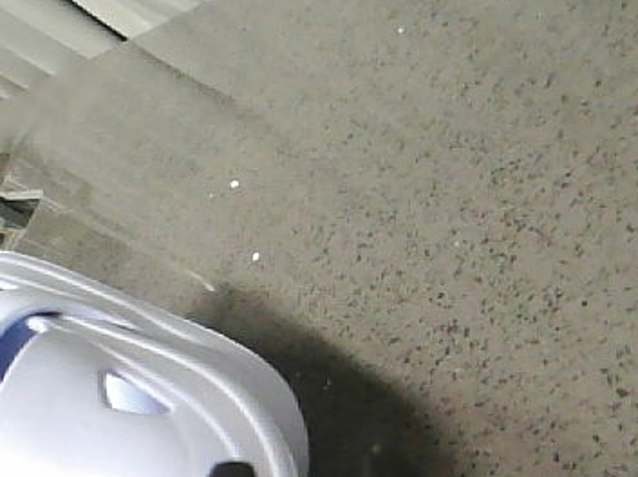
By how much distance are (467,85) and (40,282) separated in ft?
0.640

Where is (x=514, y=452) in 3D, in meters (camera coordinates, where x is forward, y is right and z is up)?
(0.261, 0.058, -0.064)

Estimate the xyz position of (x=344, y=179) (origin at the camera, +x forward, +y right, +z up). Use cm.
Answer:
(42.4, 1.2, 2.8)

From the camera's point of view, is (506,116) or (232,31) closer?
(506,116)

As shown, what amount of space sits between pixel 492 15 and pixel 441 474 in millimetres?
208

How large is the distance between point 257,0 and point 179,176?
14.7 centimetres

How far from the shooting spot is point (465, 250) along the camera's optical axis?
0.327 metres

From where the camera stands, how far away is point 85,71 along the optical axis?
1037 millimetres

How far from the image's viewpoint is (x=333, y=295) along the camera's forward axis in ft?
1.251

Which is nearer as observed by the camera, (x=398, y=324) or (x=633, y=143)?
(x=633, y=143)

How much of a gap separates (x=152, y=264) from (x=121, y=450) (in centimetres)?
31.3

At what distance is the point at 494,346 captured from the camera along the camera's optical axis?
29.0 centimetres

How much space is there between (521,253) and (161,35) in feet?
1.977

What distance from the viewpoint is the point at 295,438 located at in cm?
26.8

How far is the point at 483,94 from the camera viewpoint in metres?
0.367

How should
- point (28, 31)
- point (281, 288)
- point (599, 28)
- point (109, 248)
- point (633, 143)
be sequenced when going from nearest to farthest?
point (633, 143) < point (599, 28) < point (281, 288) < point (109, 248) < point (28, 31)

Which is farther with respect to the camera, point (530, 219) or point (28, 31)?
point (28, 31)

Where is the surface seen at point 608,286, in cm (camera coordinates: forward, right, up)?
(26.5, 8.6, -1.4)

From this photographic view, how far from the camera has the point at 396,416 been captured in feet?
1.019

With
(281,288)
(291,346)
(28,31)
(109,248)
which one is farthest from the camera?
(28,31)

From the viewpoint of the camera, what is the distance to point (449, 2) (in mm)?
428

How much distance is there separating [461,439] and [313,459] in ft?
0.247

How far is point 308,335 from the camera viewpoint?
1.256ft
